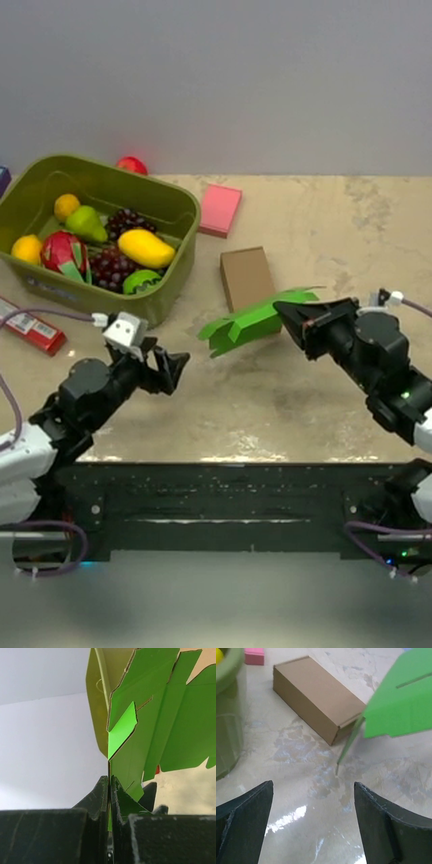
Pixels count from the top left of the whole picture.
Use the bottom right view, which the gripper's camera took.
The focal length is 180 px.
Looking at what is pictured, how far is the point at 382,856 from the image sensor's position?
0.264 ft

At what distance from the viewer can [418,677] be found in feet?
0.47

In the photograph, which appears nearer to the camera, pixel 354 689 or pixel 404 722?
pixel 404 722

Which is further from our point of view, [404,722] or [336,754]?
[336,754]

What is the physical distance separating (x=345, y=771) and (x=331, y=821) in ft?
0.29

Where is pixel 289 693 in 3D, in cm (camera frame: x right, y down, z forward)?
(-6.6, -11.8, 33.1)

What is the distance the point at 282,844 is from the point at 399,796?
20.7 centimetres

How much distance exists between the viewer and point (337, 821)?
25.6 cm

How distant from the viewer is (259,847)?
0.381ft

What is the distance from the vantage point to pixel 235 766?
259 mm

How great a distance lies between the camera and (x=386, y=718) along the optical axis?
0.13 m

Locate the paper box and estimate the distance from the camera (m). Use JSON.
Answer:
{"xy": [416, 695], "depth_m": 0.118}

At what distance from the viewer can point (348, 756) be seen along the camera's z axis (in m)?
0.32

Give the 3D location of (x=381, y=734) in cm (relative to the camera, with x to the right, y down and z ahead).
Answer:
(4.3, -1.6, 13.0)

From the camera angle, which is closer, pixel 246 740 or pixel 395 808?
pixel 395 808

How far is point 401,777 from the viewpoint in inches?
12.93

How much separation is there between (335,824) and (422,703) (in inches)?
7.82

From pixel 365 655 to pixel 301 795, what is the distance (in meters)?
0.50
